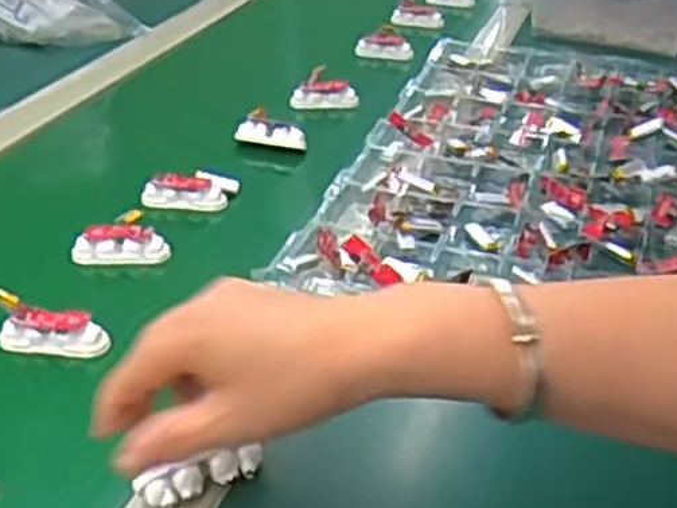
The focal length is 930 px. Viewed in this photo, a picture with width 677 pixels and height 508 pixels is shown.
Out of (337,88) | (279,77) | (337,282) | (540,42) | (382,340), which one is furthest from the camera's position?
(279,77)

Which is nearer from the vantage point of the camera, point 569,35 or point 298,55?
point 569,35

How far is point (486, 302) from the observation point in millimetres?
371

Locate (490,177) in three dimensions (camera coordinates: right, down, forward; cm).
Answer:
(11.8, -5.9, 71.0)

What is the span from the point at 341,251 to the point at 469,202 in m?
0.13

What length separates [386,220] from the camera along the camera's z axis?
64.4 centimetres

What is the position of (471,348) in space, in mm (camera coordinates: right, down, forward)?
(53, 37, 365)

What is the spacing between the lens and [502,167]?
72.4cm

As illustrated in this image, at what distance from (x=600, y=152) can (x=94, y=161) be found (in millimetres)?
564

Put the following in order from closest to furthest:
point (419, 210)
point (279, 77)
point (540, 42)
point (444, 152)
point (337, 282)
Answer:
point (337, 282) < point (419, 210) < point (444, 152) < point (540, 42) < point (279, 77)

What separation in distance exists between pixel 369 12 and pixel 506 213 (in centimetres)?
68.6

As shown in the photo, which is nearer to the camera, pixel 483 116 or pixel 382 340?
pixel 382 340

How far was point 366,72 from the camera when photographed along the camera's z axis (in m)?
0.99

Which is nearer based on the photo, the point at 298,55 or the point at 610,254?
the point at 610,254

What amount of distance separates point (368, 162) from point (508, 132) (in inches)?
5.29

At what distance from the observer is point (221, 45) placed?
104.9 cm

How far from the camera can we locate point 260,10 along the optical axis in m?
1.14

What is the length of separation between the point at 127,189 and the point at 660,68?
594 mm

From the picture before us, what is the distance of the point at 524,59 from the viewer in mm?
912

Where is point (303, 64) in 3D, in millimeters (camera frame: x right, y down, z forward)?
(-42, -232, 1135)

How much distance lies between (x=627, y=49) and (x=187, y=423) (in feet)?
2.46

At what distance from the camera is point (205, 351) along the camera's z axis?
0.39m

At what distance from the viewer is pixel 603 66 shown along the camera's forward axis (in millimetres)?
901
